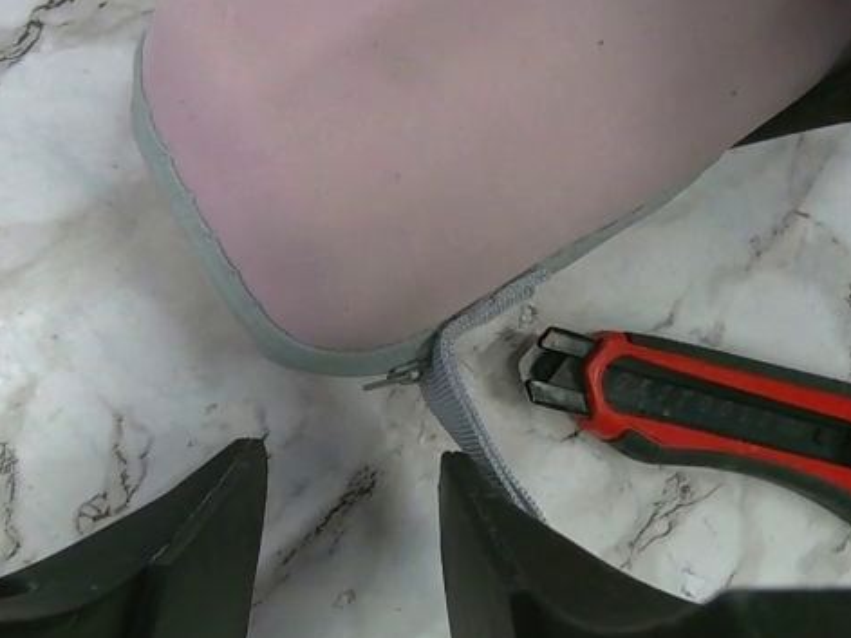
Determine whether the gripper is lined up with the pink pouch at x=391, y=129 to a tolerance of 0.03 meters.
A: Yes
B: No
Answer: B
Along the gripper's pointing direction, how far is the fingertip plane from the pink pouch at x=391, y=129?
Answer: 0.02 meters
